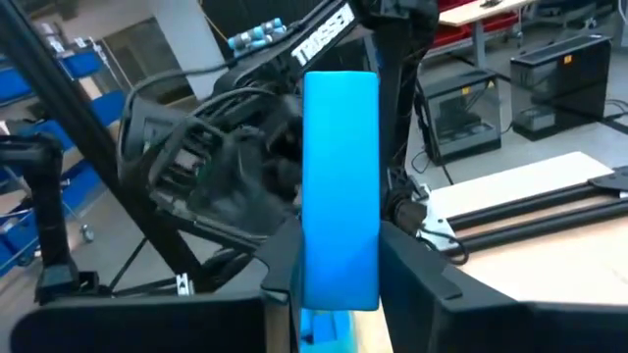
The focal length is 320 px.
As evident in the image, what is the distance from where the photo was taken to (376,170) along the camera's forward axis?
0.096 m

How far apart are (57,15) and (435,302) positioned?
5.717 meters

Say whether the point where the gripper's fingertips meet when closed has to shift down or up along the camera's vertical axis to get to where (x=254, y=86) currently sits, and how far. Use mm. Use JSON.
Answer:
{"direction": "up", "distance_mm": 107}

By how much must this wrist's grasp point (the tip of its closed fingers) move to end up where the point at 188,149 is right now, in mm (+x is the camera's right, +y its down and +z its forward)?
(-99, -38, 111)

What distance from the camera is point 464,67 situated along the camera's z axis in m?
3.426

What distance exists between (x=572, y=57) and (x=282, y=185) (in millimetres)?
2399

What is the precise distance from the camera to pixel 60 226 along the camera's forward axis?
0.557 m

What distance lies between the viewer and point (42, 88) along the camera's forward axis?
0.372m

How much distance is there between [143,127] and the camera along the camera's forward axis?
0.271m

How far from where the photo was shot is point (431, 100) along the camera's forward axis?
2.059 meters

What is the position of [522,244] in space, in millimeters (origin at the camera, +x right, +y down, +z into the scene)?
(324, 104, 492)

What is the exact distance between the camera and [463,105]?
2094mm

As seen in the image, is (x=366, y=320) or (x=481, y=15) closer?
(x=366, y=320)

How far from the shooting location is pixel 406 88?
0.438m

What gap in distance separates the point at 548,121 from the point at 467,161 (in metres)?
0.577

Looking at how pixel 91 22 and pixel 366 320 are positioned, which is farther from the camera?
pixel 91 22

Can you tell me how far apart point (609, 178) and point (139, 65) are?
5.544m

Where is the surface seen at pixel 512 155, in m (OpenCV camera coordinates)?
(1.284, -0.148, 2.049)

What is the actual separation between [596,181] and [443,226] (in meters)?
0.259

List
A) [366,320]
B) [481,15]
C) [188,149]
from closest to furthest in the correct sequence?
[188,149] < [366,320] < [481,15]

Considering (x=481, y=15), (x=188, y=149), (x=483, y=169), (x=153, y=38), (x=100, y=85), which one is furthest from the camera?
(x=153, y=38)

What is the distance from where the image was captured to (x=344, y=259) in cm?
9.3

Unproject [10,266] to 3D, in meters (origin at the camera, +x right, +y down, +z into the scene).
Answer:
(-2.501, 0.722, 2.568)

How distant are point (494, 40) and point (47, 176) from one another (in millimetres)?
4520

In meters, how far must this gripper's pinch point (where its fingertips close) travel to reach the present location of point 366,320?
0.415

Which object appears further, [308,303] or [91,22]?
[91,22]

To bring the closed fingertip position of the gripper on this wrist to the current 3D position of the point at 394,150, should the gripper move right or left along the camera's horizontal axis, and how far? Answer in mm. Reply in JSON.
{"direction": "right", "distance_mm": 103}
